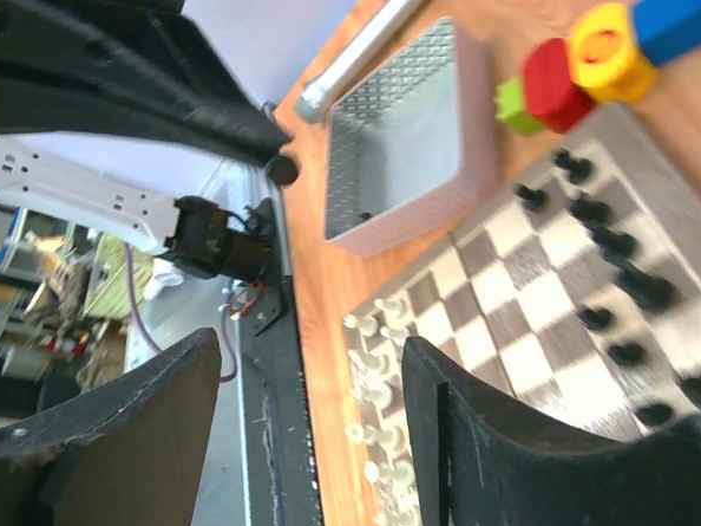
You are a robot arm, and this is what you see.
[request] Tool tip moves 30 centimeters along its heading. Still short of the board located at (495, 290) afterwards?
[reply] no
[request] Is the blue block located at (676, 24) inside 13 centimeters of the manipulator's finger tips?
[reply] no
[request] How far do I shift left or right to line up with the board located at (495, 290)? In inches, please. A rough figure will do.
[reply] 5 inches to the right
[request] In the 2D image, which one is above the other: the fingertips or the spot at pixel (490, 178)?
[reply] the spot at pixel (490, 178)
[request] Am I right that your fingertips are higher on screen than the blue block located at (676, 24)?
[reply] no
